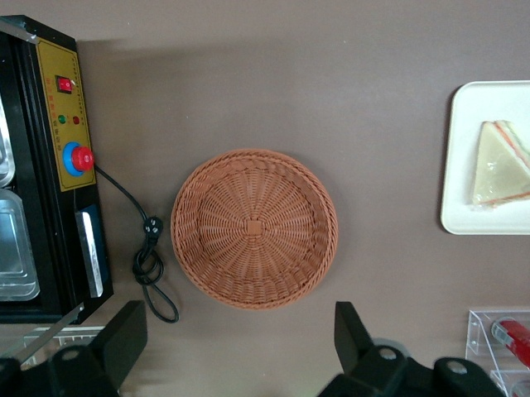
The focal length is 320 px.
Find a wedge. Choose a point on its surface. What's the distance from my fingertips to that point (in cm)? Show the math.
Where the fingertips would meet: pixel (243, 305), depth ~ 16.3 cm
Wedge: pixel (501, 165), depth ~ 55.8 cm
Forward = object depth - fingertip depth = 55.8 - 16.3 = 39.5 cm
Right of the fingertips ~ 42.2 cm
Down from the fingertips ~ -11.9 cm
Distance = sqrt(forward**2 + right**2 + down**2) = sqrt(39.5**2 + 42.2**2 + (-11.9)**2) = 59.0 cm
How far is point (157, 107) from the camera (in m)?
0.579
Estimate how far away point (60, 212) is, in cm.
50.3
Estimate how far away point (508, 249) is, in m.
0.592
